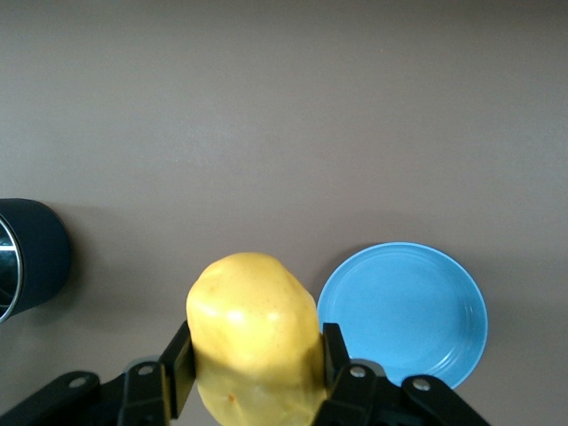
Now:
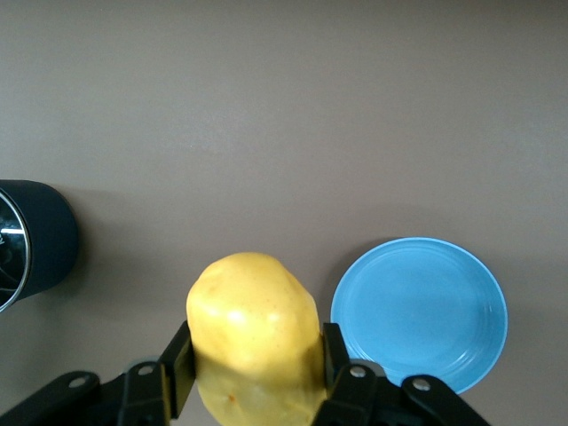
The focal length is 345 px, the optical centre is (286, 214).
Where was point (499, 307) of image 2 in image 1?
[479, 307]
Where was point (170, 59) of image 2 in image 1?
[155, 77]
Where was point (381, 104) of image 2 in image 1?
[358, 114]
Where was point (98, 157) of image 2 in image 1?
[88, 173]
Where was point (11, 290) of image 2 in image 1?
[5, 306]
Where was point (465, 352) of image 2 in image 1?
[450, 352]
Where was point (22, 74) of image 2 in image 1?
[12, 96]
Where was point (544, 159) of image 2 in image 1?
[517, 162]
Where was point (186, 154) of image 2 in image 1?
[173, 168]
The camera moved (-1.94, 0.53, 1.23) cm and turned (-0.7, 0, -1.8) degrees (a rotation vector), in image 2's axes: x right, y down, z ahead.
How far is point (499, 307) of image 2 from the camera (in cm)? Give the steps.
Same point in image 1: (479, 307)
Lens distortion: small
With the camera's turn undone = (479, 307) rotated by (0.7, 0, 1.8) degrees = (475, 308)
Shift in x = 475 − 499 = -24 px
Pixels from centre = 475 − 286 = 189 px
Depth = (focal length × move right − pixels from centre × move ahead) / shift = (345 × (-1.94) − 189 × 1.23) / (-24) = (-669.3 − 232.47) / (-24) = -901.77 / (-24) = 37.6 cm
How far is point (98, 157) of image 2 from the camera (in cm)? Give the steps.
Same point in image 1: (88, 173)
Lens distortion: small
With the camera's turn undone = (88, 173) rotated by (0.7, 0, 1.8) degrees = (89, 163)
Shift in x = 89 − 98 = -9 px, too small to triangulate
Depth by eye ≈ 46.0 cm
